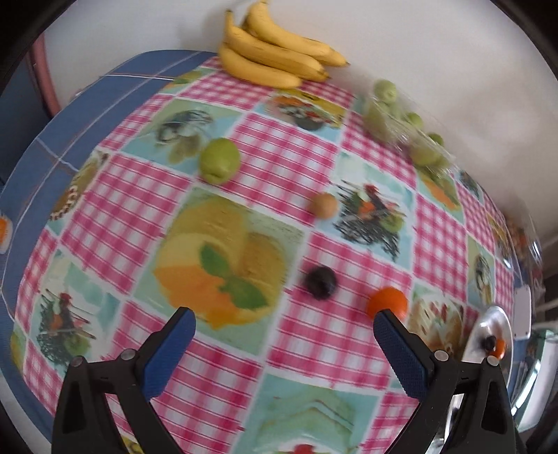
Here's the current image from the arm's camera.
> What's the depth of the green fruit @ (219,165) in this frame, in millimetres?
about 163 millimetres
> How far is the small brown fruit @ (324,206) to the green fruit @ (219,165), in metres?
about 0.096 metres
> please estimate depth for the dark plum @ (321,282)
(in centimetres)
about 15.3 centimetres
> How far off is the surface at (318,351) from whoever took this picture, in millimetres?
about 155 millimetres
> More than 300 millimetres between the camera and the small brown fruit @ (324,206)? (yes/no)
no
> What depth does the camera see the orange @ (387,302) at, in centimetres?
about 14.9 centimetres
